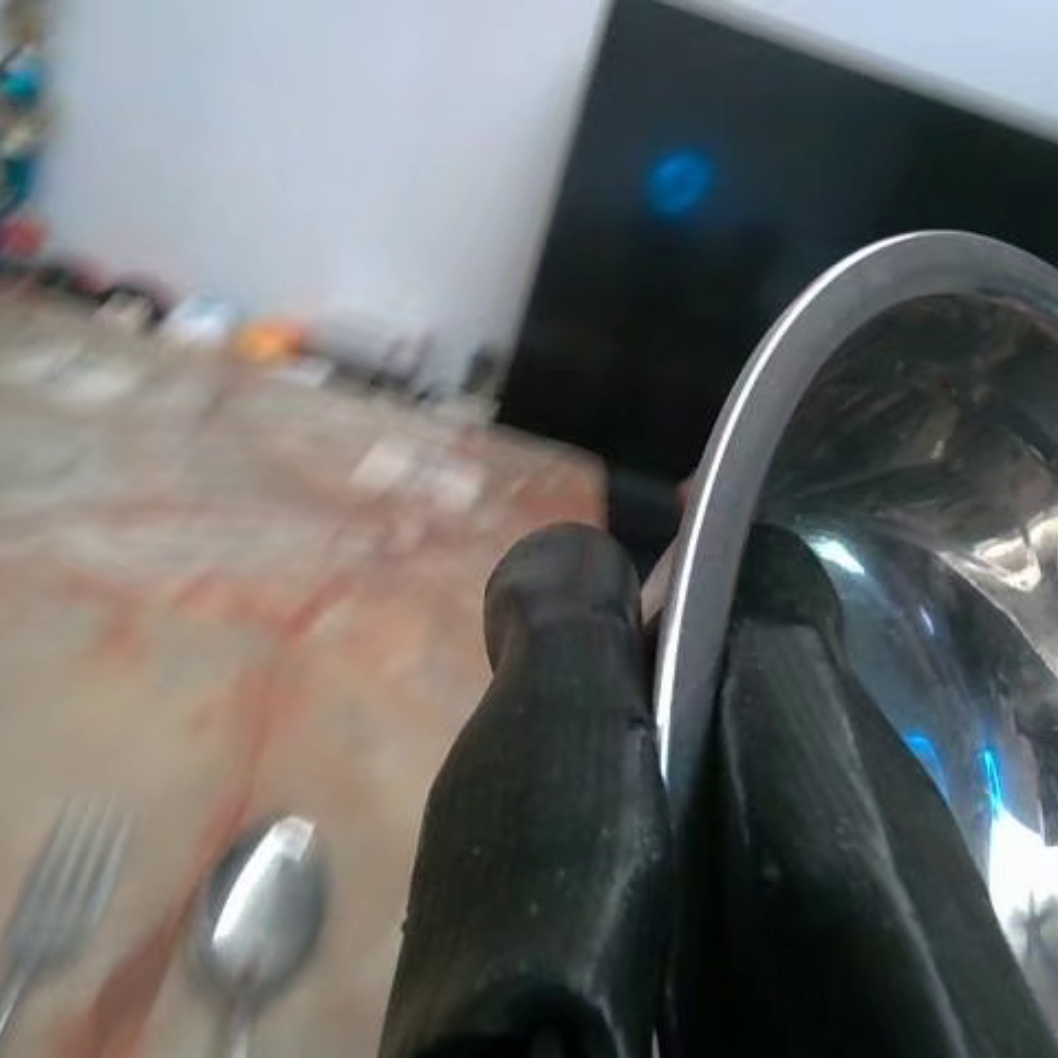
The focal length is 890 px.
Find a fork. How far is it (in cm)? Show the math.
Pixel: (51, 887)
Endpoints: (10, 918), (77, 952)
Size in pixels = √((77 - 10)² + (952 - 918)²) = 75 px
Real size ≈ 2.3 cm
Depth = focal length × real size / size in pixels = 890 × 2.3 / 75 = 27.3 cm
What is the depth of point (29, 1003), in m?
0.24
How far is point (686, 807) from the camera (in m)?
0.07
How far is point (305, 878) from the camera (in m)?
0.28
